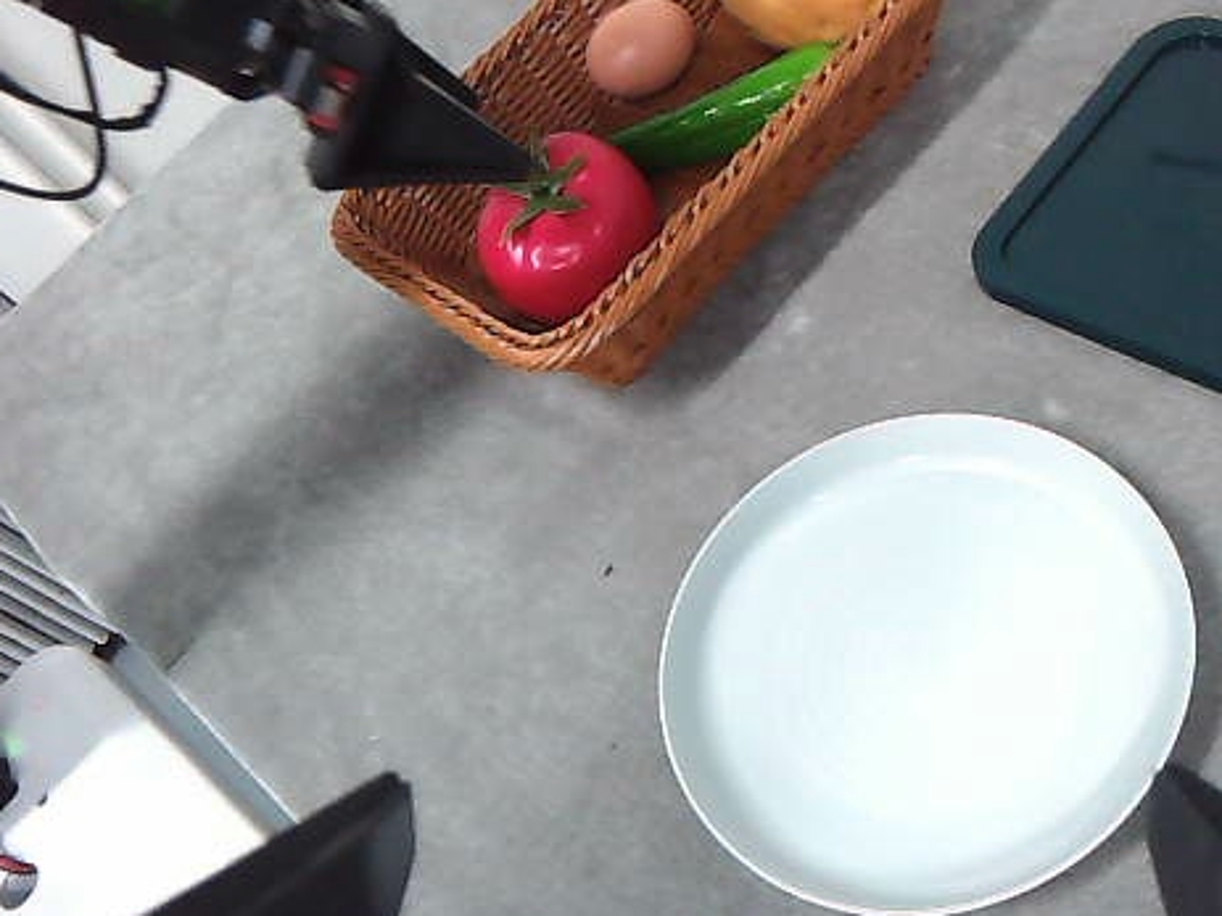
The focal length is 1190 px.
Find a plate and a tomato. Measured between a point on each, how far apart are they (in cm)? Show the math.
Plate: pixel (927, 655), depth ≈ 41.7 cm
Tomato: pixel (558, 233), depth ≈ 48.5 cm
Difference across the image ≈ 21.8 cm
Depth difference = 48.5 − 41.7 = 6.8 cm
Straight-line distance = √(difference across the image² + depth difference²) = √(21.8² + 6.8²) = 22.8 cm
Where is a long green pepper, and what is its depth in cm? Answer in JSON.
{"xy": [711, 128], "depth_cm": 54.7}
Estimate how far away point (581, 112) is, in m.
0.610
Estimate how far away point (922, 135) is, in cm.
55.1
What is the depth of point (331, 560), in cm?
54.3
